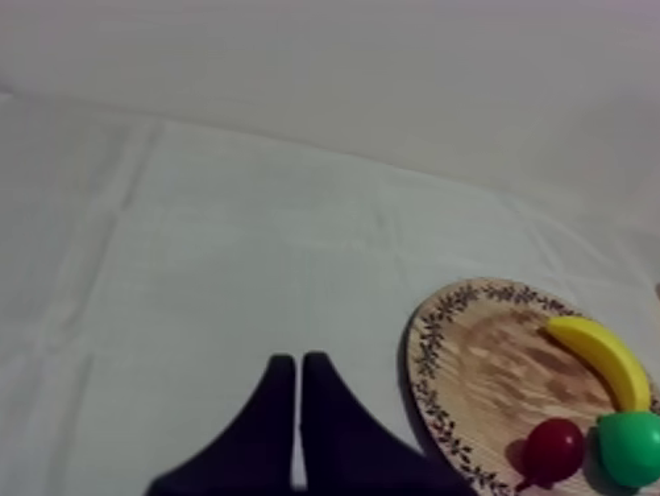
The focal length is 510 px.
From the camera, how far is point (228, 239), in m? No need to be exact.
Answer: 0.47 m
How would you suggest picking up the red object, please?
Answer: Grip its rounded sides gently
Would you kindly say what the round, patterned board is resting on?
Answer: A pale, creased cloth-like surface
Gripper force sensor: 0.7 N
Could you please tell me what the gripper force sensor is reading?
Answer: The gripper force sensor is reading 0.7 N.
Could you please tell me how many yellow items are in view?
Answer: Just one
